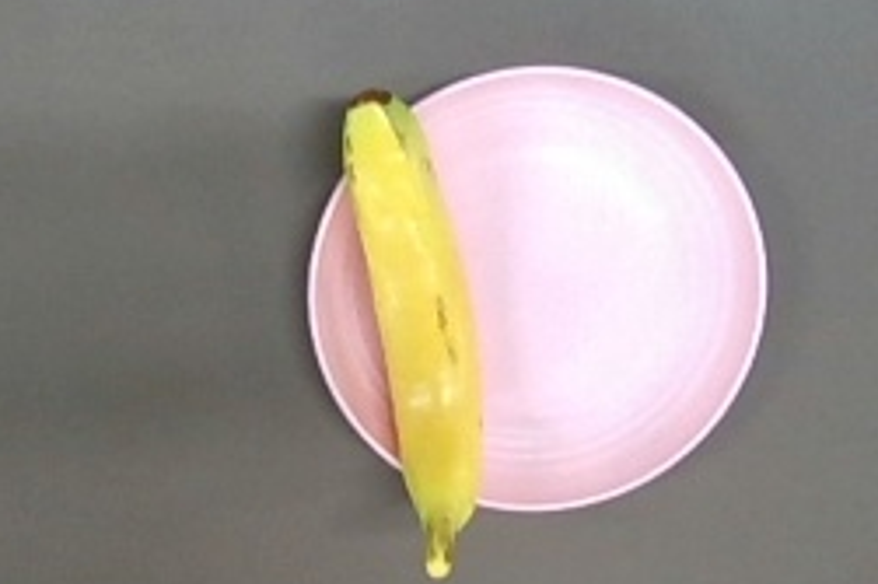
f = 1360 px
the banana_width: 1.6 inches
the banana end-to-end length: 7.2 inches
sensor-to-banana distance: 21.6 inches
